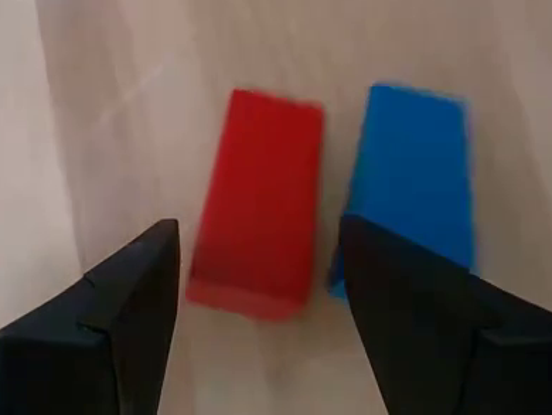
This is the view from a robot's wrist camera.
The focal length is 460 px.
Along the tool's pointing axis, how far past the tip is the red block near (259, 206) in m?
0.013
Along the tool's pointing axis, how far past the tip is the blue block near (406, 186) in m?
0.015
From the hand camera, give the blue block near (406, 186)'s vertical offset from the gripper centerline. Give it in m. Count up as positive.
0.009
Please state the horizontal and vertical adjustment that aligns the gripper's axis with the red block near (259, 206). Give it in m. Count left and up as positive.
(-0.002, 0.004)
In the left-right direction, how far is the blue block near (406, 186) from the fingers in m? Use signs: + is left.
-0.041
